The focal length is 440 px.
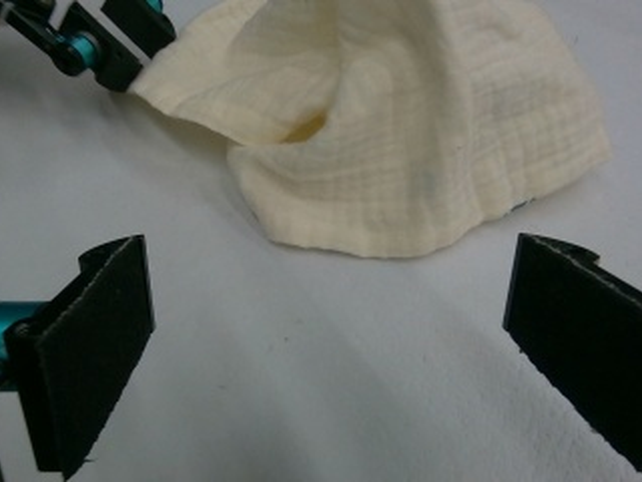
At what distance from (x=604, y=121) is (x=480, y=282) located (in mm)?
141

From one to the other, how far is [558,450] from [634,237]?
10.4 centimetres

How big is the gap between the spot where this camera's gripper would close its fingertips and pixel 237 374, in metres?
0.056

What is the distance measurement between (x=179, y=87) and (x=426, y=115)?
0.124m

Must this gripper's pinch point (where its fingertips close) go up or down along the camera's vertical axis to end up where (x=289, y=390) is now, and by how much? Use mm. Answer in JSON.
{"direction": "down", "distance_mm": 42}

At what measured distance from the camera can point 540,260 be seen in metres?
0.091

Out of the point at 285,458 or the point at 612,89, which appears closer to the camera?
the point at 285,458

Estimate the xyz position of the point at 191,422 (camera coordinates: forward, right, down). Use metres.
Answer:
(0.133, -0.040, 0.057)

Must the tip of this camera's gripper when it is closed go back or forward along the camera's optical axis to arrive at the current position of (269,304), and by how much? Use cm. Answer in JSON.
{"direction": "forward", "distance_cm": 4.9}

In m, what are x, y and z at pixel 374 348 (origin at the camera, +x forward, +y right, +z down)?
(0.153, 0.018, 0.037)

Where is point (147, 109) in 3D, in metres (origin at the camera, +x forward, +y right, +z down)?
(0.238, -0.098, -0.074)

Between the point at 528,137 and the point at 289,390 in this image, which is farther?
the point at 528,137

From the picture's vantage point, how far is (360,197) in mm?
183

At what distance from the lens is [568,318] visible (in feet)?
0.278

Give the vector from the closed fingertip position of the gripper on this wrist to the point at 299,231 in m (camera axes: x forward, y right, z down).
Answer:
(0.068, -0.008, -0.010)

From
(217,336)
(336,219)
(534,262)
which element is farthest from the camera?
(336,219)

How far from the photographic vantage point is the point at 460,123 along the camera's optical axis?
16.7cm

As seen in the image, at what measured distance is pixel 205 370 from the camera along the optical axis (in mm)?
144

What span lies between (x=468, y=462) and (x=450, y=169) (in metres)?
0.101

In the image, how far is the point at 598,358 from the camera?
78 mm

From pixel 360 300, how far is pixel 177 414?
7.5 cm

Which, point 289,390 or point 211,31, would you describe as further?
point 211,31

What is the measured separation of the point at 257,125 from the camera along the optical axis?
201mm

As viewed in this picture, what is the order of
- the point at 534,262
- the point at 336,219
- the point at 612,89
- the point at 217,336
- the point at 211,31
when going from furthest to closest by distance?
the point at 612,89 → the point at 211,31 → the point at 336,219 → the point at 217,336 → the point at 534,262

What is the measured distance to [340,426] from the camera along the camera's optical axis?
0.135 m

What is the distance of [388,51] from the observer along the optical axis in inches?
6.75

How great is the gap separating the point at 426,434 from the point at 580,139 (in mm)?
143
